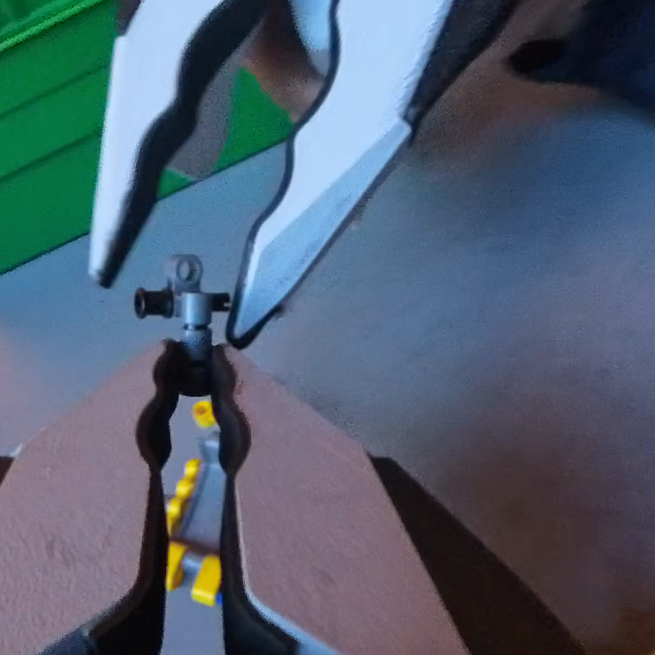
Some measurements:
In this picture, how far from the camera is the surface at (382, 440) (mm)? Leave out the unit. 206
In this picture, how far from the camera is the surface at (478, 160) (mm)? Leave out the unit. 294
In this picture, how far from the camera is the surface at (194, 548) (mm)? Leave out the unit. 182
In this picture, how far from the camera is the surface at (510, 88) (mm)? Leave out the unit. 326
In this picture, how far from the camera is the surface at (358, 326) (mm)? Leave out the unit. 240
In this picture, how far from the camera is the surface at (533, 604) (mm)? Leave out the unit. 75
